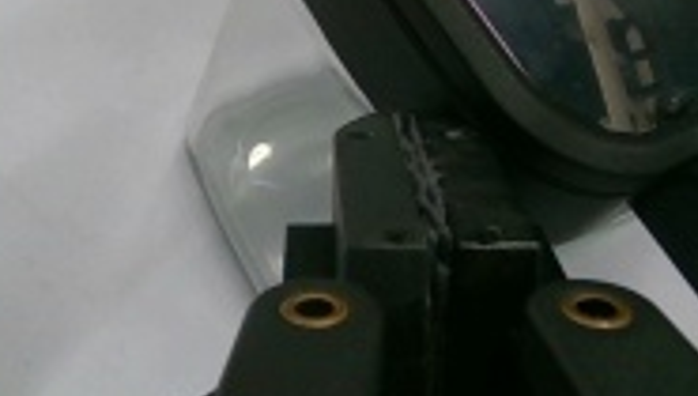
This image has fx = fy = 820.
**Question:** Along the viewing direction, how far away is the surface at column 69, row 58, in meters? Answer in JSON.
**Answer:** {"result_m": 0.178}

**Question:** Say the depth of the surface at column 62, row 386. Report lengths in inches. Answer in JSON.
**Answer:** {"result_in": 5.7}

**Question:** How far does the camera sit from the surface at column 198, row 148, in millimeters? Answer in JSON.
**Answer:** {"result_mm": 176}

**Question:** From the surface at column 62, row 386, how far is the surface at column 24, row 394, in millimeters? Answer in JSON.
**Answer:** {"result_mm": 6}

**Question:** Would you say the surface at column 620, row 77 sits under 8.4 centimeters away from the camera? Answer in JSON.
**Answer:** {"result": false}

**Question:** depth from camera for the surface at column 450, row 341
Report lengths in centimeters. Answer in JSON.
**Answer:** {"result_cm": 7.8}

